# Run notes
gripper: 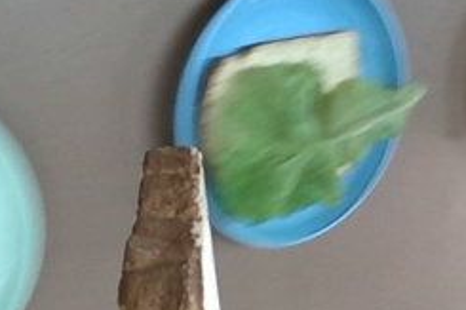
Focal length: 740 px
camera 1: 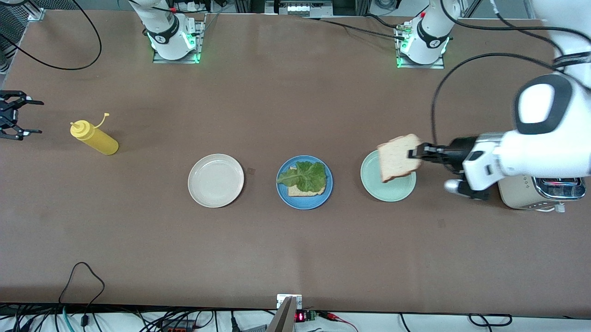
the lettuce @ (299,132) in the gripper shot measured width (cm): 10
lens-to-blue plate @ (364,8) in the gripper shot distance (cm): 53
